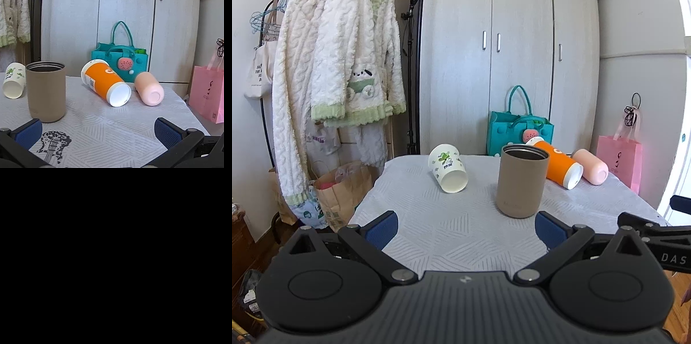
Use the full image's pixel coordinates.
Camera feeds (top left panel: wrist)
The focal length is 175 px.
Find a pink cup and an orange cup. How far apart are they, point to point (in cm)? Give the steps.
Pink cup: pixel (149, 88), depth ≈ 39.0 cm
Orange cup: pixel (106, 82), depth ≈ 39.3 cm
Offset in the image plane ≈ 10.1 cm
Depth offset = 39.3 - 39.0 = 0.3 cm
Straight-line distance = √(offset in the image plane² + depth offset²) = √(10.1² + 0.3²) = 10.1 cm
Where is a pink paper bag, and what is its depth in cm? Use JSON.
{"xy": [210, 93], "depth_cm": 77.6}
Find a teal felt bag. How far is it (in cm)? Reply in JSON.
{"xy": [120, 60], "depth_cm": 84.3}
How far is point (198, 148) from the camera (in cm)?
7.3
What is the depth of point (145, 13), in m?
0.978
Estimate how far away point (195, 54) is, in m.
1.096
